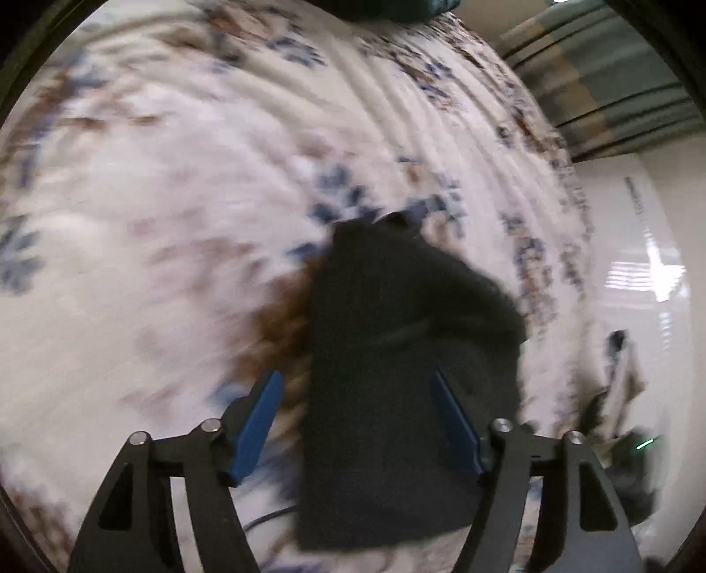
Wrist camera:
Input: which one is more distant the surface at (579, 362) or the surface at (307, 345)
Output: the surface at (579, 362)
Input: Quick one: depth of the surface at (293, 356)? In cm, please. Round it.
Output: 19 cm
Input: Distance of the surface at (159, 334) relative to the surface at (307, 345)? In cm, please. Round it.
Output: 11 cm
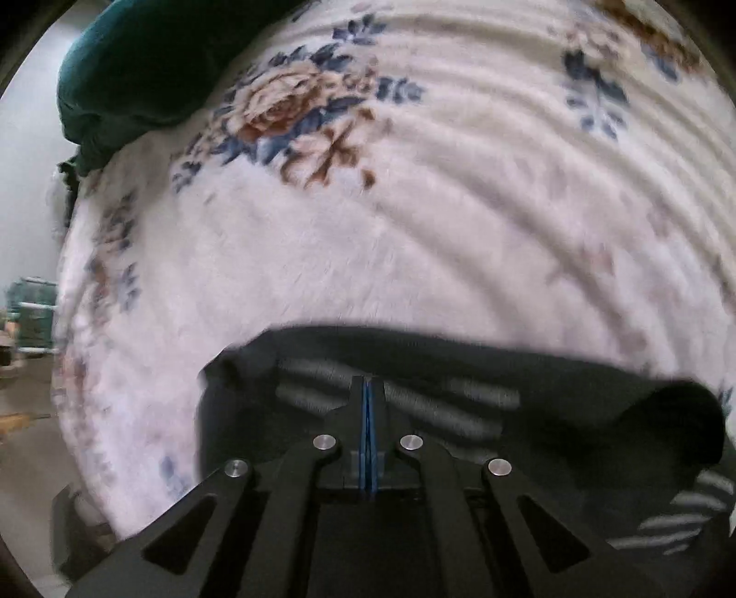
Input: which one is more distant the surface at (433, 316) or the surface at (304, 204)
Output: the surface at (304, 204)
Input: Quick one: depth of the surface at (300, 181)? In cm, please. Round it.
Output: 16 cm
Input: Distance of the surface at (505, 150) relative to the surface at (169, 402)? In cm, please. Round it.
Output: 25 cm
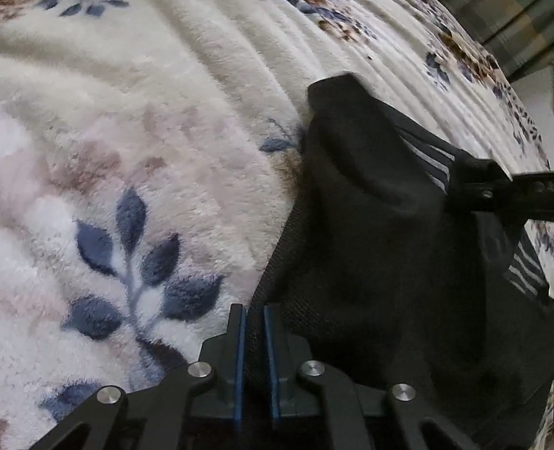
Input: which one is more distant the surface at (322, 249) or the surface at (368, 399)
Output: the surface at (322, 249)
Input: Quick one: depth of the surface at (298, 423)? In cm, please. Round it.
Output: 6 cm
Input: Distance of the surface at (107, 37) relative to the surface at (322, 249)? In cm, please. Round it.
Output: 18 cm
